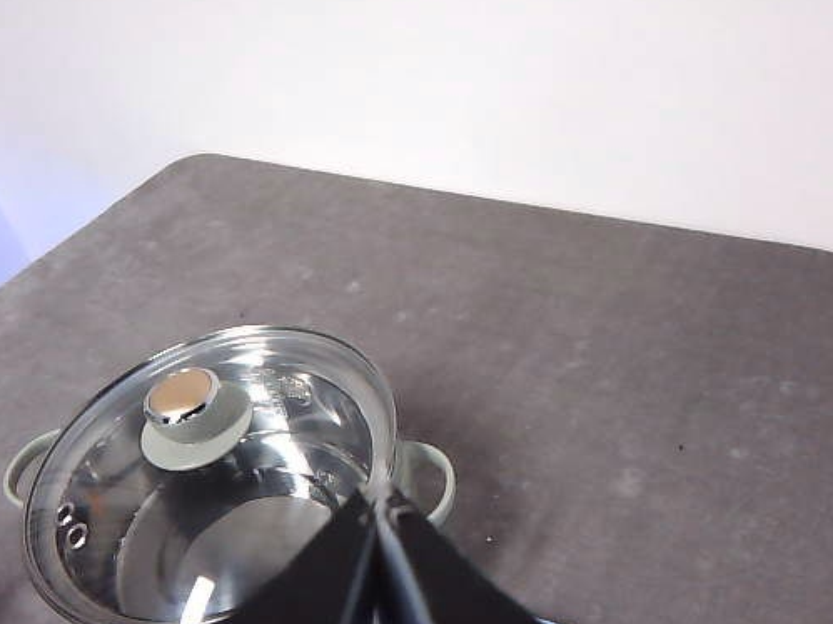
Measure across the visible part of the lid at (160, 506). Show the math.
True span ≈ 23.6 cm
Edge pixels: (50, 602), (346, 345)
Span in pixels = √((346 − 50)² + (602 − 345)²) = 392 px
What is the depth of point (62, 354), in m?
0.804
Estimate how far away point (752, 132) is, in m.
0.688
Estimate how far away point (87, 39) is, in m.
1.081
